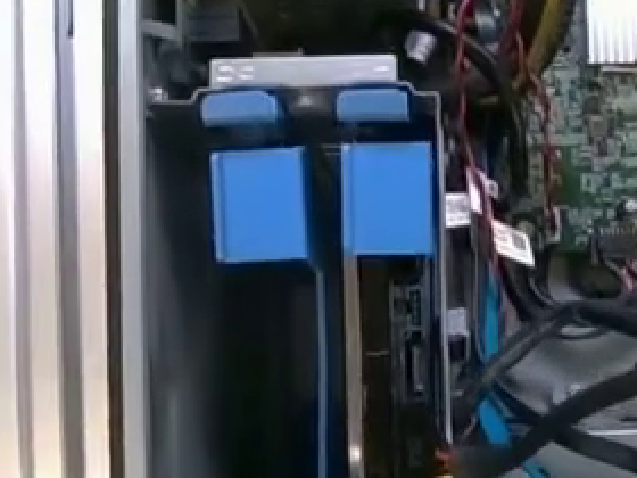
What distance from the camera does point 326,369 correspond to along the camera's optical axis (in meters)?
0.243

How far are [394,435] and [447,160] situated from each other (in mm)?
110

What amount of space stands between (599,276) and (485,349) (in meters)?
0.098

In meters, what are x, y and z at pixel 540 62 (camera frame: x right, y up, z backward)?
(0.072, 0.057, -0.294)

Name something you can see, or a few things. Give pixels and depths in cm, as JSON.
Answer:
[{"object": "small plug", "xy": [447, 458], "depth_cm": 20.1}, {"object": "disk", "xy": [410, 363], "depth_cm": 21.0}]

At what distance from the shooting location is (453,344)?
0.839 feet

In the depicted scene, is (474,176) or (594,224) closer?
(474,176)

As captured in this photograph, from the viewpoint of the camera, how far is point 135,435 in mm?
201

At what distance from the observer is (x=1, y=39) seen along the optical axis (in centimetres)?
39.7

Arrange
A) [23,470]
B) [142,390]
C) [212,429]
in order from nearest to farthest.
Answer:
[142,390] < [212,429] < [23,470]

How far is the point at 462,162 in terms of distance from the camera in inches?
11.53

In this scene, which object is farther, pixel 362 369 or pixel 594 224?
pixel 594 224

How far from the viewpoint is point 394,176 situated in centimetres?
21.1

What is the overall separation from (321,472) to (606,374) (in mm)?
153

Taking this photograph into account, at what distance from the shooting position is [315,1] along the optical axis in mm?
314

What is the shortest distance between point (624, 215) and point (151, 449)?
0.685 ft

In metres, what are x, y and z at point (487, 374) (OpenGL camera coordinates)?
(0.043, -0.034, -0.224)

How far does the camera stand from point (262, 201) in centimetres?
21.4
